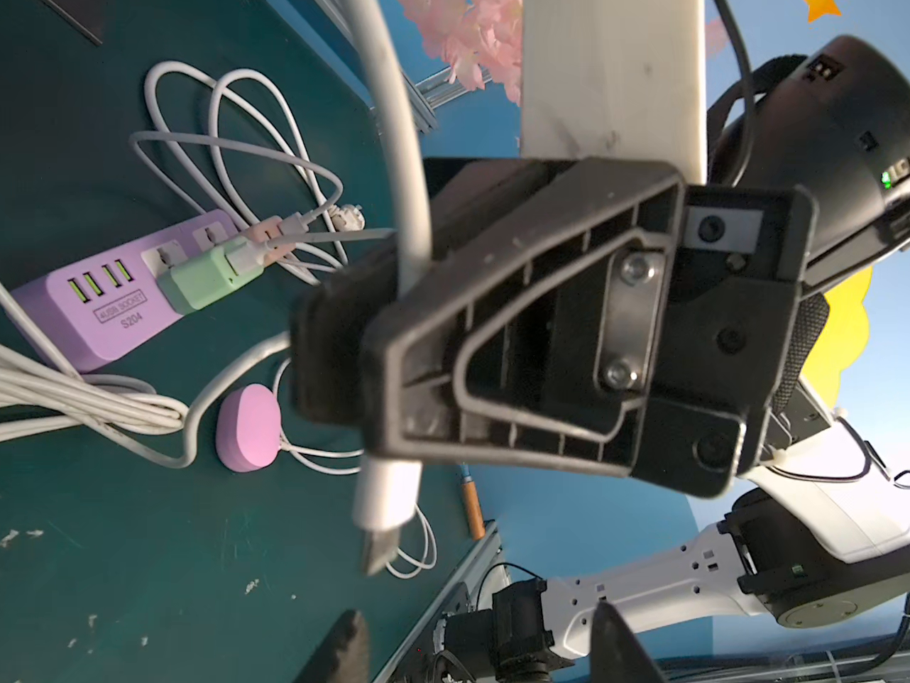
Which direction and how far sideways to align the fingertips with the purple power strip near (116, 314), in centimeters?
My estimate is 19.4 centimeters left.

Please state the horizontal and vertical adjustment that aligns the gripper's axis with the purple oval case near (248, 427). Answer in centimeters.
It's 16.0 centimeters left and 11.0 centimeters down in the gripper's frame.

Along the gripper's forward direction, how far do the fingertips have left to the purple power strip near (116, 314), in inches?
Estimated 6.8 inches.

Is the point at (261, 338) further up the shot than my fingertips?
Yes.

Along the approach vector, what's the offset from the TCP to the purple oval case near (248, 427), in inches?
Roughly 8.2 inches.

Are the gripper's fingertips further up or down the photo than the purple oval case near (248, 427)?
In the photo, the gripper's fingertips appear further down.

